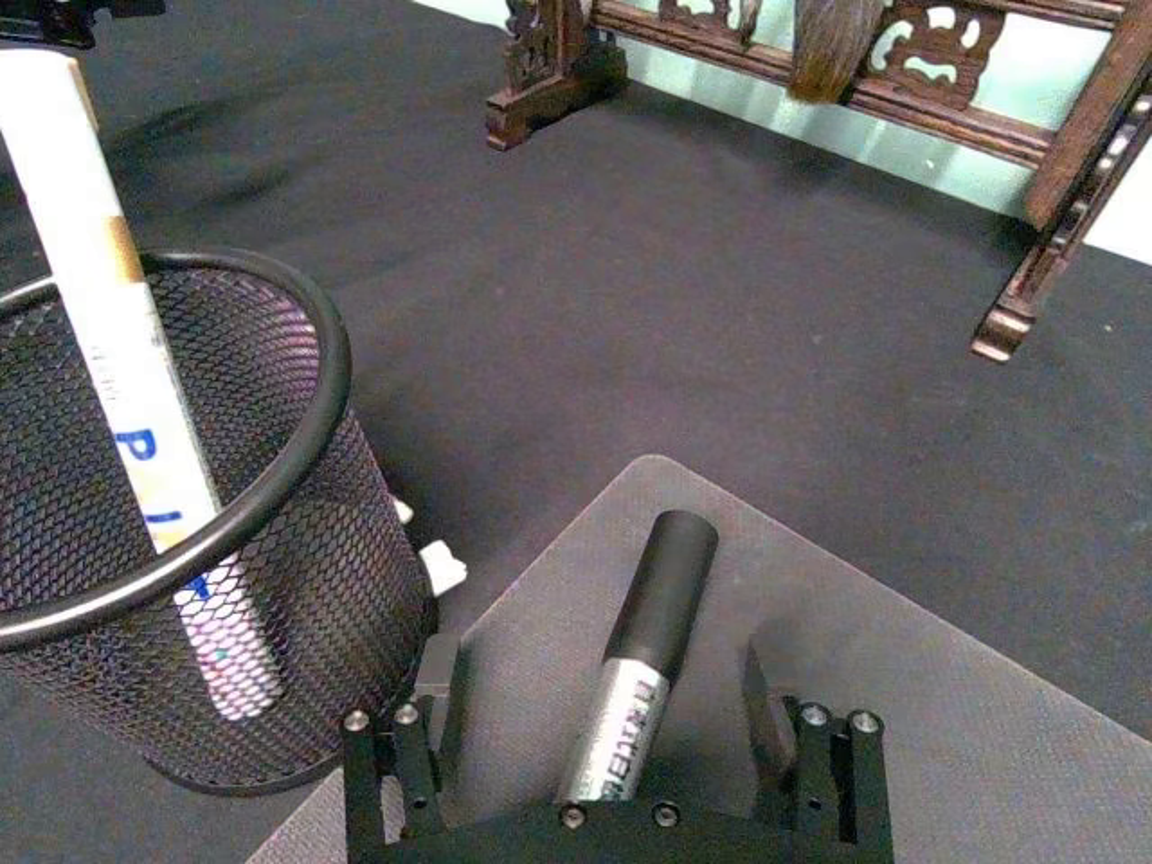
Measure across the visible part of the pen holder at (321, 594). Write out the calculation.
Actual span ≈ 12.4 cm
Opposite edges: (217, 252), (217, 791)
Apparent span = 791 - 252 = 539 px
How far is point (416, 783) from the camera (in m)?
0.125
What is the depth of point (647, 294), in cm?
28.8
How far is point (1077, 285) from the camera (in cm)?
28.6
